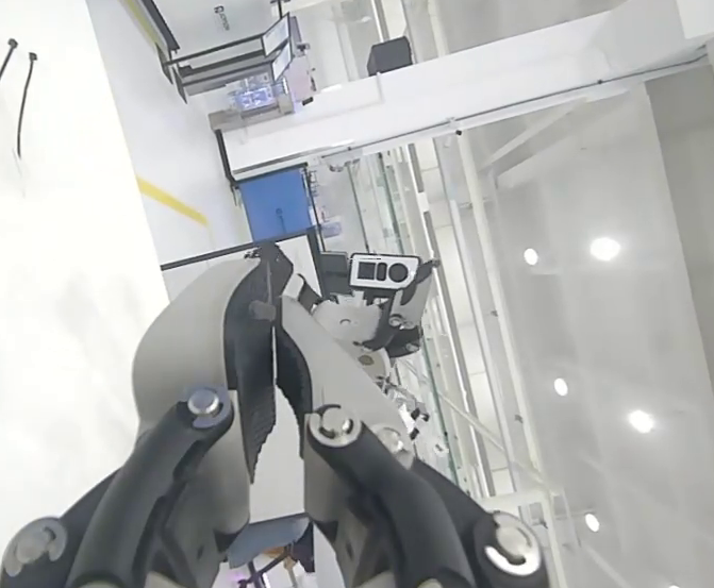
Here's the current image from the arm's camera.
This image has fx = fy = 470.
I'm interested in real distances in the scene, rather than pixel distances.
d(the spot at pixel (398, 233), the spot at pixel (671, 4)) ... 2.6 meters
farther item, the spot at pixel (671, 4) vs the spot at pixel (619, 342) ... the spot at pixel (619, 342)
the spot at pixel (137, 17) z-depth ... 2.3 meters
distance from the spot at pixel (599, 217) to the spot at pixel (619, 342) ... 1.0 meters
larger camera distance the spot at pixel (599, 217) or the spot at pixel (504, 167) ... the spot at pixel (504, 167)
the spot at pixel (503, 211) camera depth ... 4.7 meters
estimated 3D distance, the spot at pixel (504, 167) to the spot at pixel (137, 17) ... 3.4 meters
